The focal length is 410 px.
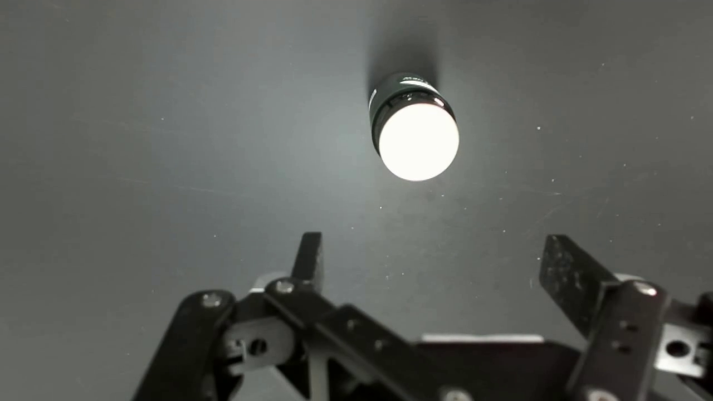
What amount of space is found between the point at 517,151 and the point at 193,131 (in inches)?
12.57

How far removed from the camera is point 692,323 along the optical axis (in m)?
0.110

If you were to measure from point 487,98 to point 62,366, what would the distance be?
0.614 m

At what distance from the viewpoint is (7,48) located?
36.2cm

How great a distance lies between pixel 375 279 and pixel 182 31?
318 millimetres

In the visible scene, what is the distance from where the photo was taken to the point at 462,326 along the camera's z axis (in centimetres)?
50.4

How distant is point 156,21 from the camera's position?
35.4 centimetres

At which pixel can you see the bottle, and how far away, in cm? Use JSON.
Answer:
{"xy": [418, 142], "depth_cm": 28.2}

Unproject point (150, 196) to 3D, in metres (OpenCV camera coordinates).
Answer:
(-0.217, -0.006, 0.427)

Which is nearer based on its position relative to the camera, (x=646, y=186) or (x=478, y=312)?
(x=646, y=186)

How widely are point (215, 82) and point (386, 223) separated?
219 mm

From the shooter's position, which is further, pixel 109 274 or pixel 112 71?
pixel 109 274

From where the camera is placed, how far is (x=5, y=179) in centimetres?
41.7

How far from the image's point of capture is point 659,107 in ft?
1.281

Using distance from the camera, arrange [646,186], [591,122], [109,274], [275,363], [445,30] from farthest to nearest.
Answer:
[109,274] → [646,186] → [591,122] → [445,30] → [275,363]

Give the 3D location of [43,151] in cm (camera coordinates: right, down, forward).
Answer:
(-31.2, -5.1, 40.4)

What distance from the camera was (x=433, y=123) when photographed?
27.7cm

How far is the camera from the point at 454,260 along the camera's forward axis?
1.522 feet
